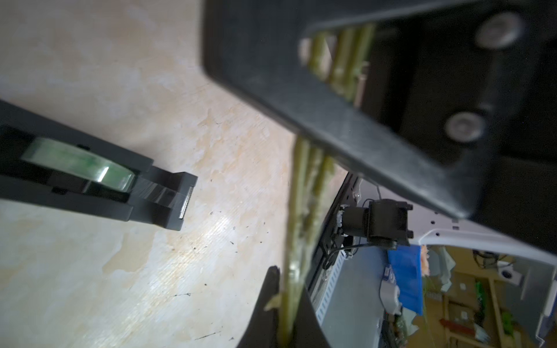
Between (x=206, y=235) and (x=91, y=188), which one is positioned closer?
(x=91, y=188)

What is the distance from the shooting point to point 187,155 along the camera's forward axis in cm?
22.0

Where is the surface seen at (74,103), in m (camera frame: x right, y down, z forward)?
(-0.162, -0.052, 0.154)

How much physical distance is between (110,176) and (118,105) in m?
0.094

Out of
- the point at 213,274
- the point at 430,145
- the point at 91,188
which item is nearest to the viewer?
the point at 430,145

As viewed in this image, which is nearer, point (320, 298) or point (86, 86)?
point (86, 86)

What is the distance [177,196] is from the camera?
0.509 feet

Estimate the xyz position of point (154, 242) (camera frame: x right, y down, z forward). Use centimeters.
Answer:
(-12.0, 6.2, 19.2)

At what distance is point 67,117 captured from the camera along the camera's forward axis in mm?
152

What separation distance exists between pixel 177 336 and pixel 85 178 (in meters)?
0.177

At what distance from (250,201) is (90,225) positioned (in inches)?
6.60

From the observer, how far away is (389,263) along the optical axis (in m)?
0.748

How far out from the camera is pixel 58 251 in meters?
0.146

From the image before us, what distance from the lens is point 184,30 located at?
222mm

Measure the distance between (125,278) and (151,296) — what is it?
3.0cm

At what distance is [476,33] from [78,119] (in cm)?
23.6

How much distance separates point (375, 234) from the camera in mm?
380

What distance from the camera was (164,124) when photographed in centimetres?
20.3

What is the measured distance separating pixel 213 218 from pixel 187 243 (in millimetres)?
37

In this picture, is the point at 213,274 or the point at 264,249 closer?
the point at 213,274

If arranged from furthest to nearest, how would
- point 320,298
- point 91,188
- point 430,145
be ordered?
point 320,298
point 91,188
point 430,145

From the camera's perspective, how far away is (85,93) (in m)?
0.159

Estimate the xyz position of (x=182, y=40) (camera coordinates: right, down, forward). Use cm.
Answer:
(-11.0, -14.4, 21.9)
